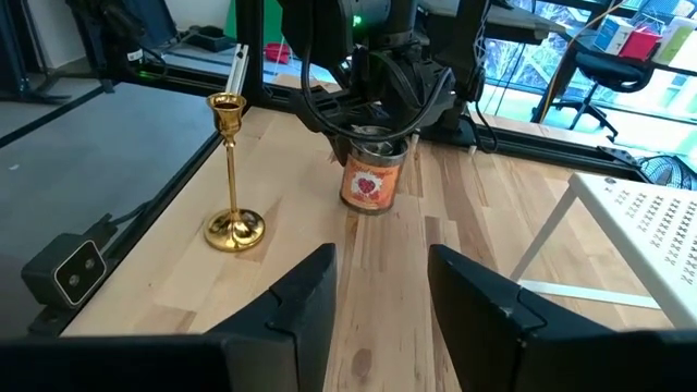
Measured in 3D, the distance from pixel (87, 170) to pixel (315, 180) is 1693 mm.
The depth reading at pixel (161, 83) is 657 mm.
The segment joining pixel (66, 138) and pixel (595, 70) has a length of 3375 mm.
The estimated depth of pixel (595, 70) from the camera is 2519 mm.
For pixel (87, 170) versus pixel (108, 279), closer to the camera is pixel (108, 279).
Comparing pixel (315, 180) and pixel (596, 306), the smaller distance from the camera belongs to pixel (596, 306).
